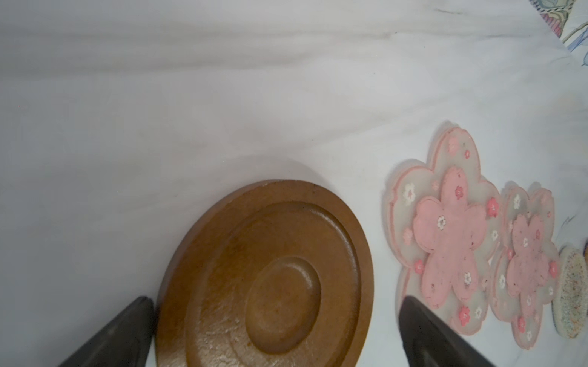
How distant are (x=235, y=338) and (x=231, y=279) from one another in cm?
2.3

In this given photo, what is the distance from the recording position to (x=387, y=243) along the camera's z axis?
0.556 ft

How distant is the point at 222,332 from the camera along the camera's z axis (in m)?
0.104

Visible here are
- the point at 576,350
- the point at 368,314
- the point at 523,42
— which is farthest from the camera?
the point at 576,350

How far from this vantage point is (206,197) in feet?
0.353

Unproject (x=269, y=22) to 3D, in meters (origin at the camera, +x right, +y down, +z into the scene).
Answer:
(-0.012, -0.075, 0.122)

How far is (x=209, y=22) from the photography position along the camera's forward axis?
0.107 metres

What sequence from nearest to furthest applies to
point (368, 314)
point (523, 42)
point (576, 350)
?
1. point (368, 314)
2. point (523, 42)
3. point (576, 350)

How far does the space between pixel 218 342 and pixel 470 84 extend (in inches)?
10.25

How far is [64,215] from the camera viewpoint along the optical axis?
0.082m

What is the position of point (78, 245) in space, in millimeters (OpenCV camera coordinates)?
(-75, 20, 85)

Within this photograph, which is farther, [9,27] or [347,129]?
[347,129]

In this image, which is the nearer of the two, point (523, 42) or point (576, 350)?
point (523, 42)

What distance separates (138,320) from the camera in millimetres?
84

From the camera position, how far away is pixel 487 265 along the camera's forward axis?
0.238 metres

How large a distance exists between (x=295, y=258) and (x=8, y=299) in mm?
102

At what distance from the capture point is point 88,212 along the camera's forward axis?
0.086m

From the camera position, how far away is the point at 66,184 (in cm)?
8.2

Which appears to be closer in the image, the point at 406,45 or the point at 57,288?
the point at 57,288

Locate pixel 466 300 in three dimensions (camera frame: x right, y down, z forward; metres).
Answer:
(0.137, 0.087, 0.220)

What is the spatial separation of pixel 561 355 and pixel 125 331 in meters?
0.472

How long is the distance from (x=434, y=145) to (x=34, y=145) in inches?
8.82

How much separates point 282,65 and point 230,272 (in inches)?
3.75
